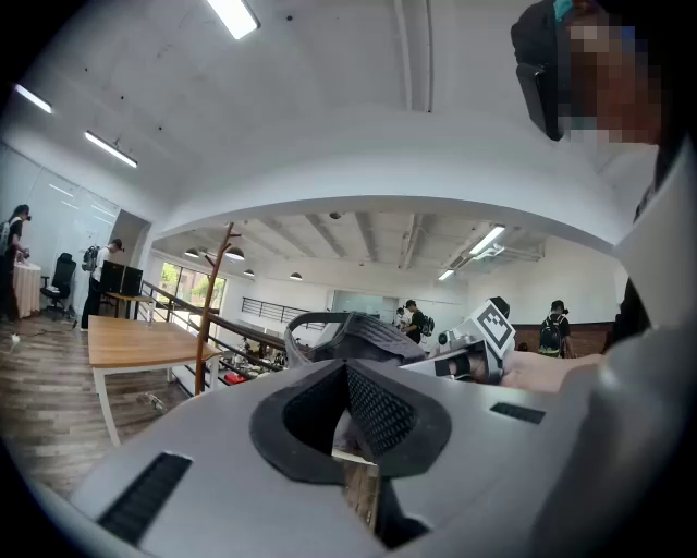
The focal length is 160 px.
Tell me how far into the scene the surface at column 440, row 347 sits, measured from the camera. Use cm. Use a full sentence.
In this image, the depth of the surface at column 440, row 347 is roughly 24.0 centimeters.

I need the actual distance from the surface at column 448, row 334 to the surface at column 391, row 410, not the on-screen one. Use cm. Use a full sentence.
In the real scene, the surface at column 448, row 334 and the surface at column 391, row 410 are separated by 23.0 centimeters, point to point.

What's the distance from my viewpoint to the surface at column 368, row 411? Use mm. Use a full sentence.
The z-distance from the camera to the surface at column 368, row 411 is 75 millimeters.

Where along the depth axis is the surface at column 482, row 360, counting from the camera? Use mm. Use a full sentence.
The surface at column 482, row 360 appears at a camera distance of 172 millimeters.

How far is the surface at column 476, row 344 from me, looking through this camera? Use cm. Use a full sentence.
From where the picture was taken, the surface at column 476, row 344 is about 17.9 centimeters away.

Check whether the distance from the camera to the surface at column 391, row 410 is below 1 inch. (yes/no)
no

